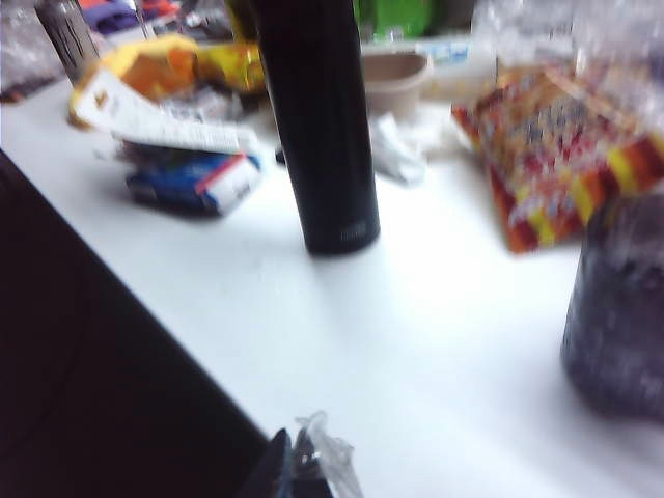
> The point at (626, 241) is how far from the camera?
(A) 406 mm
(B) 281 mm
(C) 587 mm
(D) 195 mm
D
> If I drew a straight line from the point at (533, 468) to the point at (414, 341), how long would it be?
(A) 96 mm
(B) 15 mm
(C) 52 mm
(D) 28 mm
A
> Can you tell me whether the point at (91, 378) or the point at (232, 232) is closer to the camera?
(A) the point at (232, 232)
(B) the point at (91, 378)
A
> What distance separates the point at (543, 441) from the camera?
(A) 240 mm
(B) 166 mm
A
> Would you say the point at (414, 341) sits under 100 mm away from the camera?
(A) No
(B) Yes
A
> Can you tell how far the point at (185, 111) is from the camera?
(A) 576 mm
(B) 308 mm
A
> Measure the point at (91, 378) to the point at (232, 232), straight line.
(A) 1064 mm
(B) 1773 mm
A
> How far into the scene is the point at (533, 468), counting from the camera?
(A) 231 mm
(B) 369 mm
A
